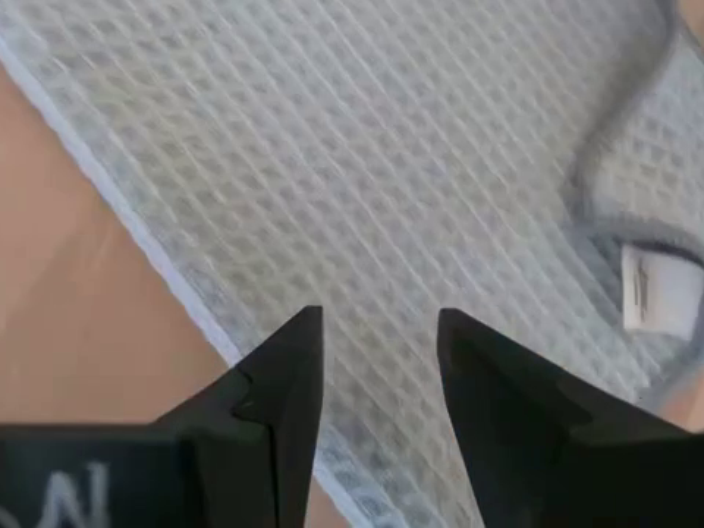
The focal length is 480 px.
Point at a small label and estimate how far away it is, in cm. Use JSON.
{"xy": [665, 279], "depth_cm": 14.9}
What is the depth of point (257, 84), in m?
0.14
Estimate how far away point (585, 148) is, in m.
0.15
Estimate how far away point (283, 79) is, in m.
0.14
